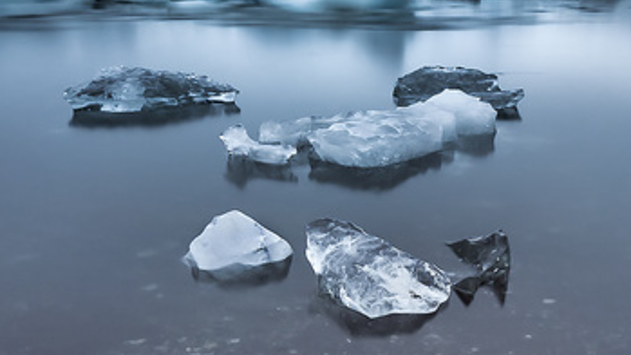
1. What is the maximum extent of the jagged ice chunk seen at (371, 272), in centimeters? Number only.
53.9
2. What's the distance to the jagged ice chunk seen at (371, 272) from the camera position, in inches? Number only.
120.4
